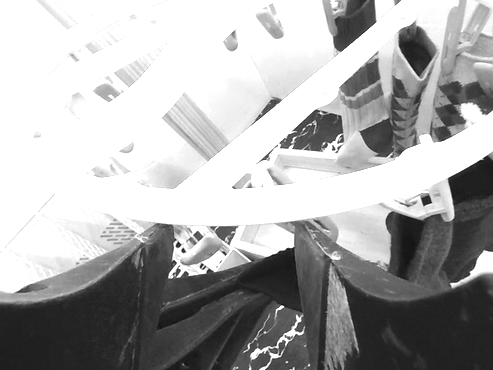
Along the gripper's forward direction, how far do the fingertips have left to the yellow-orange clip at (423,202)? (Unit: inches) 0.7 in.
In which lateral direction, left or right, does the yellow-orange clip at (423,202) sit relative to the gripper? Right.
